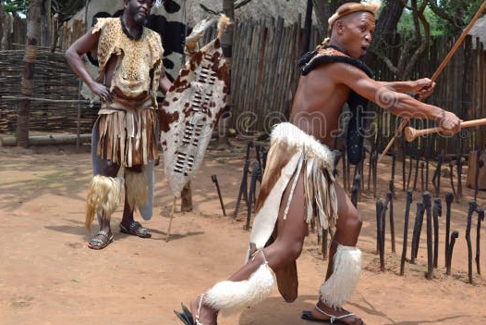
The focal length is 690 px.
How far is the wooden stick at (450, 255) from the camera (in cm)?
463.3
